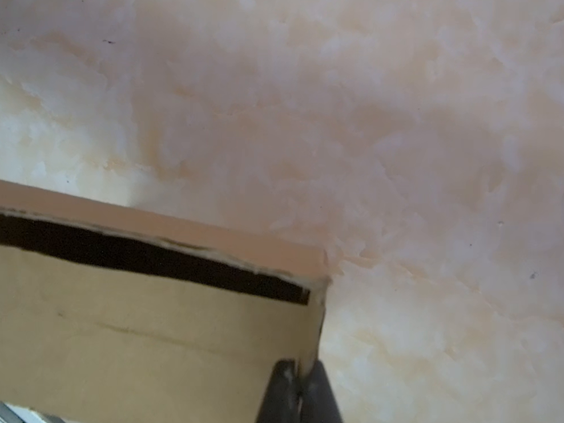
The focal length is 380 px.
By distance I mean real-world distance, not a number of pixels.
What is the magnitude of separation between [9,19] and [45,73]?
0.057 metres

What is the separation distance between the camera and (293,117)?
0.942ft

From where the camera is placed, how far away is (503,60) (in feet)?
0.896

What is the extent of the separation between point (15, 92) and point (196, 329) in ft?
0.946

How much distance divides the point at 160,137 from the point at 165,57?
0.061m

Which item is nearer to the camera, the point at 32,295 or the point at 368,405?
the point at 32,295

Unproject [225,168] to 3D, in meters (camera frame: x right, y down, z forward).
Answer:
(-0.042, -0.032, 0.291)

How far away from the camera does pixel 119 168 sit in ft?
0.980

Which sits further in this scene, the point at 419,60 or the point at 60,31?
the point at 60,31

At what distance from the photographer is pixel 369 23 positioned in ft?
0.928

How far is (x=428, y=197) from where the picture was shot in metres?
0.277

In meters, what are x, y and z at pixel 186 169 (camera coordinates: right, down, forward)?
(-0.072, -0.031, 0.294)

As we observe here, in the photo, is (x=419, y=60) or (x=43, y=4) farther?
(x=43, y=4)

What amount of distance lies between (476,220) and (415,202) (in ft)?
0.144

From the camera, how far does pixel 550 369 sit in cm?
26.7

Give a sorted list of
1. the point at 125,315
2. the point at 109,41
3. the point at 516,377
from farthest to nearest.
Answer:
1. the point at 109,41
2. the point at 516,377
3. the point at 125,315

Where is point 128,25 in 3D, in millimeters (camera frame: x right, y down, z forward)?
(-124, -141, 301)

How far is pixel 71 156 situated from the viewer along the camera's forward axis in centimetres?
30.3

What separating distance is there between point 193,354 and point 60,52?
0.284m

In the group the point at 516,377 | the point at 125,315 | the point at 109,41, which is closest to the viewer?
the point at 125,315

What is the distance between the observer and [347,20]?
0.933 feet

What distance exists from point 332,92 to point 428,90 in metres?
0.073

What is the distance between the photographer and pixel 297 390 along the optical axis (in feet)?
0.292
